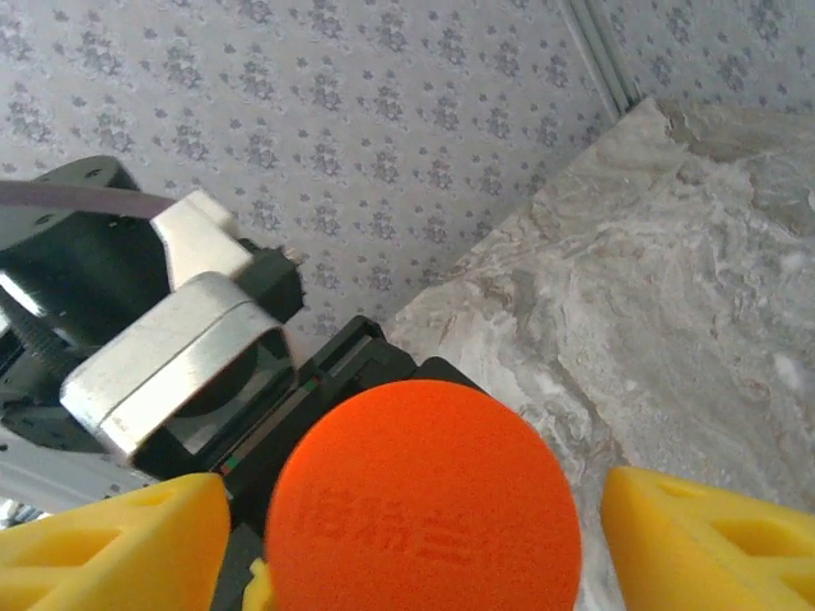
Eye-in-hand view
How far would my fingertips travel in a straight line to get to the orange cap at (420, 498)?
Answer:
23 mm
